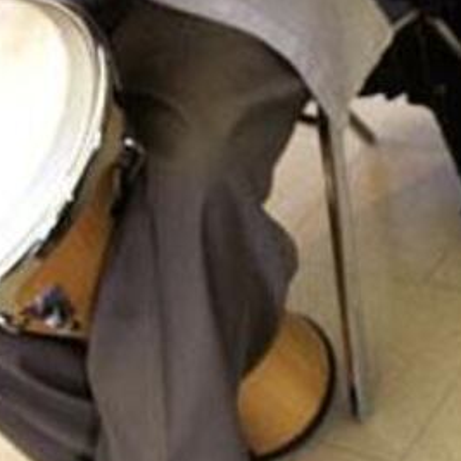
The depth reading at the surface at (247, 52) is 5 feet.
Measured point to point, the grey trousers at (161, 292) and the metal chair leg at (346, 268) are 1 foot apart.
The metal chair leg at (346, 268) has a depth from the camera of 5 feet.
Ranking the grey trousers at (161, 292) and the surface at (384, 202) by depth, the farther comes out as the surface at (384, 202).
